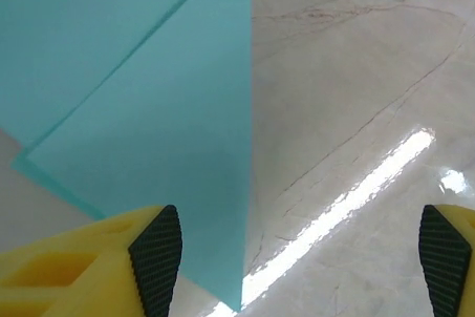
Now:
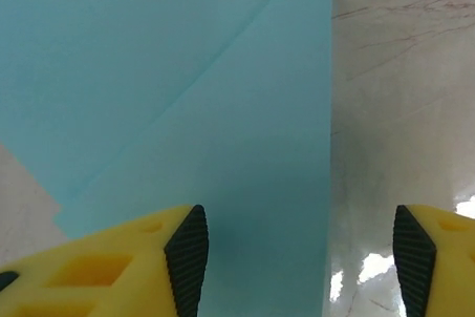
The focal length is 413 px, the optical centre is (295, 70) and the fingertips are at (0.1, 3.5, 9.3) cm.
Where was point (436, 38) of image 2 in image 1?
[304, 37]
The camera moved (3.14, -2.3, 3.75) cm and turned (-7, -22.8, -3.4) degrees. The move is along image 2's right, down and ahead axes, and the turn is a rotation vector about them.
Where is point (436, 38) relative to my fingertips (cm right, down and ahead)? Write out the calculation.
In image 1: (304, 37)
Lens distortion: small
With the camera's turn undone = (304, 37) rotated by (7, 22.8, 3.4) degrees = (485, -15)
Shift in y = -15 - 38 = -53 px
Pixels from centre = -15 - 70 = -85 px
Depth = (focal length * move down - pixels from centre * move ahead) / shift = (413 * (-2.3) - (-85) * 3.75) / (-53) = (-949.9 - (-318.75)) / (-53) = -631.15 / (-53) = 11.9 cm
Right of the camera = (x - centre x) * depth / focal length = (436 - 295) * 11.9 / 413 = 4.1 cm
Down from the camera = (y - centre y) * depth / focal length = (38 - 70) * 11.9 / 413 = -0.9 cm
Offset = (right, down, depth) - fingertips = (4.1, -0.9, 11.9) - (0.1, 3.5, 9.3) = (4.0, -4.4, 2.6) cm
Between the fingers? no
